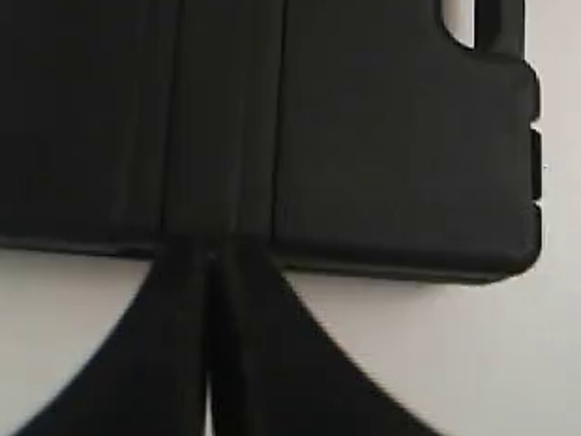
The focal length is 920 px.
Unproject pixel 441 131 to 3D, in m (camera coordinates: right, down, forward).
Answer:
(0.054, -0.031, 0.336)

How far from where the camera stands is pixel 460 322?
0.393m

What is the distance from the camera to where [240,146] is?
31.4cm

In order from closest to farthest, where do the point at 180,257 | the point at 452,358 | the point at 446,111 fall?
1. the point at 180,257
2. the point at 446,111
3. the point at 452,358

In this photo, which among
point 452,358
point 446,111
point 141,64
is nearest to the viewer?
point 141,64

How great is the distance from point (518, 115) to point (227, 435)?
0.265 m

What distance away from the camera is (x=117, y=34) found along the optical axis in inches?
12.17

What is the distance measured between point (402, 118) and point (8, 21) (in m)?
0.142

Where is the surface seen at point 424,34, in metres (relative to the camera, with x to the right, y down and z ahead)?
(0.049, -0.067, 0.338)

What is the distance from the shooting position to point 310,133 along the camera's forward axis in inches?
12.68

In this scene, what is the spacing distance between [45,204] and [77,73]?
0.046 m

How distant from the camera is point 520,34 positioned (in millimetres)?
355

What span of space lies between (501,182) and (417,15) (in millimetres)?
67

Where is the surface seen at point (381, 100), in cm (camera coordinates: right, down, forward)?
(3.2, -4.2, 33.1)

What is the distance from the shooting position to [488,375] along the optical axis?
1.289ft

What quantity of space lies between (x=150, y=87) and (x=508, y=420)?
199 mm

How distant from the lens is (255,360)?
8.8 centimetres

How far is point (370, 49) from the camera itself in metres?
0.332

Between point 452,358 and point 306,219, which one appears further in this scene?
point 452,358

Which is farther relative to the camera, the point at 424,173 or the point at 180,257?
the point at 424,173

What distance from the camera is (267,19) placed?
323mm

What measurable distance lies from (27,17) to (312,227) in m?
0.121

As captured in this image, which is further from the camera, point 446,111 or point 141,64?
point 446,111
